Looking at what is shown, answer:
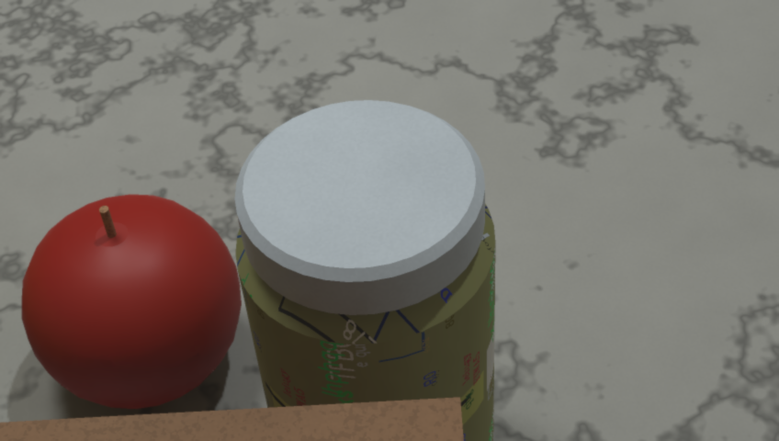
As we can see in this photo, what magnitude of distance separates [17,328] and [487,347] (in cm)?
16.9

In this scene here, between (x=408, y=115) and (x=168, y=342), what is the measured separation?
0.099 m

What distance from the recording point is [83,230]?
355 mm

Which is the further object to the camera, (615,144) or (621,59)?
(621,59)

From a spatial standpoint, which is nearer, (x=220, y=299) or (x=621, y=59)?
(x=220, y=299)

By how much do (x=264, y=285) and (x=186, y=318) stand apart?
69 millimetres

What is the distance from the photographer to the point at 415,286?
272 millimetres

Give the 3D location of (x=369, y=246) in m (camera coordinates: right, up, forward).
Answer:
(-0.004, -0.005, 0.270)

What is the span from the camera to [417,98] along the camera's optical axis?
46.7cm

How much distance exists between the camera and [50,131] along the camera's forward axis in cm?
46.6

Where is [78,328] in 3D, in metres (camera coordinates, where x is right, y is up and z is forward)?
(-0.083, -0.029, 0.344)

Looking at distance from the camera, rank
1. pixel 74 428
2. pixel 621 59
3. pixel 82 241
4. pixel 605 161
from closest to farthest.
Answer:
pixel 74 428 < pixel 82 241 < pixel 605 161 < pixel 621 59

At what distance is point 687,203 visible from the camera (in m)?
0.426

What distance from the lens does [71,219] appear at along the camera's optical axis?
0.362 meters

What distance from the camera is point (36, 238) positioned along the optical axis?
1.413ft

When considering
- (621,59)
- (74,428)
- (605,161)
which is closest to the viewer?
(74,428)

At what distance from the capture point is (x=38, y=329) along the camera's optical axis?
1.155ft

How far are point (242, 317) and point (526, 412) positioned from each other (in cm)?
9.4

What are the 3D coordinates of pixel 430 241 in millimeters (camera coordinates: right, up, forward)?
(9, -4, 270)

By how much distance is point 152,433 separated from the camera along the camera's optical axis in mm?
233

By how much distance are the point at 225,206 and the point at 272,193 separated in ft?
0.515

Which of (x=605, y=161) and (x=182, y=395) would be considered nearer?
(x=182, y=395)

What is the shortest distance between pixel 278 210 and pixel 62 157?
20.1cm
